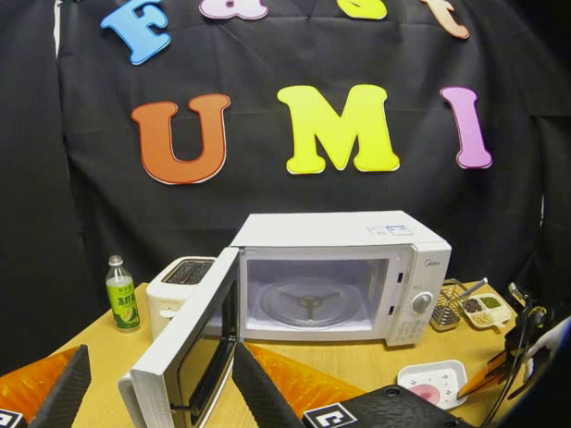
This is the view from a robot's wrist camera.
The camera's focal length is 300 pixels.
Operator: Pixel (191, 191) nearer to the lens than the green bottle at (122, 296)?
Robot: No
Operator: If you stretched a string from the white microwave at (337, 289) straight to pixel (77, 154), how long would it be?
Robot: Roughly 85.5 centimetres
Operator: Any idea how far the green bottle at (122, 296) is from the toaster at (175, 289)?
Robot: Roughly 13.5 centimetres
